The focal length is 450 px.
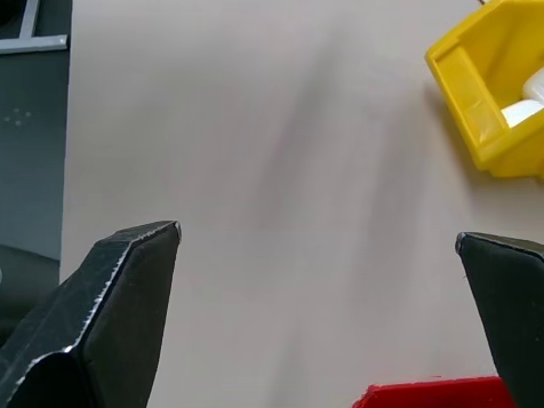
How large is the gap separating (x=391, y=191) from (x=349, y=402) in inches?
5.32

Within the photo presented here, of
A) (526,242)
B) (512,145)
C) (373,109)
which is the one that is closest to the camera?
(526,242)

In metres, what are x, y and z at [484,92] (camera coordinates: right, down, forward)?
(0.136, -0.072, 0.284)

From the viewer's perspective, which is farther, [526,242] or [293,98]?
[293,98]

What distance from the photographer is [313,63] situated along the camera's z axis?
36.4 centimetres

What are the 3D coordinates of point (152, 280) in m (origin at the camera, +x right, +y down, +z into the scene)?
(-0.021, 0.014, 0.082)

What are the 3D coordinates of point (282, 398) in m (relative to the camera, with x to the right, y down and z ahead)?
(0.005, 0.091, 0.209)

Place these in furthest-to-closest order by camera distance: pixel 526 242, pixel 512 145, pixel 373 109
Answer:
pixel 373 109, pixel 512 145, pixel 526 242

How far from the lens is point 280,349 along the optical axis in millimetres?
223

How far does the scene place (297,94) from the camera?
34.0 cm

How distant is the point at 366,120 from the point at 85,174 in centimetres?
19.6

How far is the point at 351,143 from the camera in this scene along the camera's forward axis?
1.021ft

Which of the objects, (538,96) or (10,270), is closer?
(538,96)

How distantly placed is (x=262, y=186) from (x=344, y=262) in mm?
72

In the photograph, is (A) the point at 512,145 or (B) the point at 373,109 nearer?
(A) the point at 512,145

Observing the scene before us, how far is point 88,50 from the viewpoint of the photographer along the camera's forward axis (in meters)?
0.378

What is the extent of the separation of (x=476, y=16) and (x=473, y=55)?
2.7cm

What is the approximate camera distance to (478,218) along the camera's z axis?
27.5cm

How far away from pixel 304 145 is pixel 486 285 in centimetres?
22.7

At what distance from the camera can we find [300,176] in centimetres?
29.2

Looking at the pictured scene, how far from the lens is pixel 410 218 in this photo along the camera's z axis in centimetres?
27.4

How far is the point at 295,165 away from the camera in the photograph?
0.298 m

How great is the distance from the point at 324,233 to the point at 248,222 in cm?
4.5
